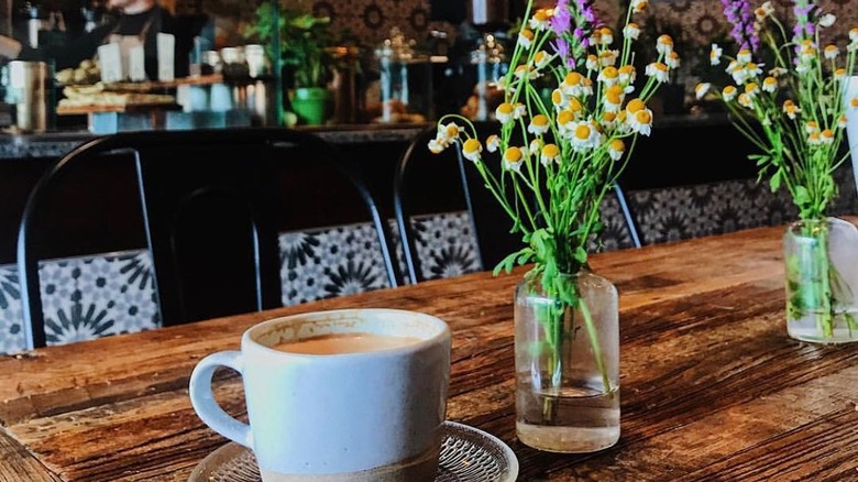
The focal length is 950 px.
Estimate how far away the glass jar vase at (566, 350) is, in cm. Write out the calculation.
Edge pixels: (581, 272), (583, 453)
True size: about 11.8 cm
Size in the image = sqrt((583 - 581)^2 + (453 - 272)^2) = 181 px
Depth = focal length * true size / size in the image = 950 * 11.8 / 181 = 61.9 cm
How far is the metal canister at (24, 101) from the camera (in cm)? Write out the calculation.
Edge pixels: (27, 60), (26, 132)
True size: about 16.1 cm
Size in the image = sqrt((27 - 26)^2 + (132 - 60)^2) = 72 px
Depth = focal length * true size / size in the image = 950 * 16.1 / 72 = 212.4 cm
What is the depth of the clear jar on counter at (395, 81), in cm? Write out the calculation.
Edge pixels: (398, 27), (386, 124)
True size: about 29.7 cm
Size in the image = sqrt((398 - 386)^2 + (124 - 27)^2) = 98 px
Depth = focal length * true size / size in the image = 950 * 29.7 / 98 = 287.9 cm
